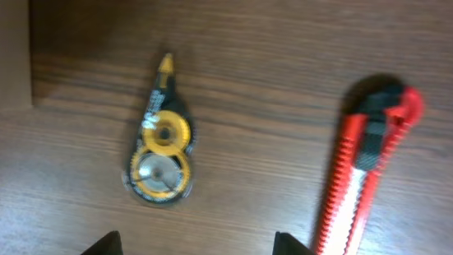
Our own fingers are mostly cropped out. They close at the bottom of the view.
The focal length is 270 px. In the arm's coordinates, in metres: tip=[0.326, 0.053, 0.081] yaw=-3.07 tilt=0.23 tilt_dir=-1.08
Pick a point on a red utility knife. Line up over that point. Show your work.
Red utility knife: pixel (385, 115)
Going straight down, the gripper lands at: (213, 170)
Gap right in the picture ≈ 0.100 m
Gap up in the picture ≈ 0.040 m
Picture right, in the arm's axes = (cos(yaw), sin(yaw)) = (cos(-3.07), sin(-3.07)) = (-0.997, -0.072)
Picture up, in the arm's axes = (-sin(yaw), cos(yaw)) = (0.072, -0.997)
Move = gap right × picture right + gap up × picture up = 0.100 × (-0.997, -0.072) + 0.040 × (0.072, -0.997) = (-0.097, -0.047) m
Goal = tip + move = (0.326, 0.053) + (-0.097, -0.047) = (0.229, 0.006) m
Distance to move = √((-0.097)² + (-0.047)²) = 0.108 m
Lined up before the move (within 0.02 m)? 0.108 ≥ 0.02, so no
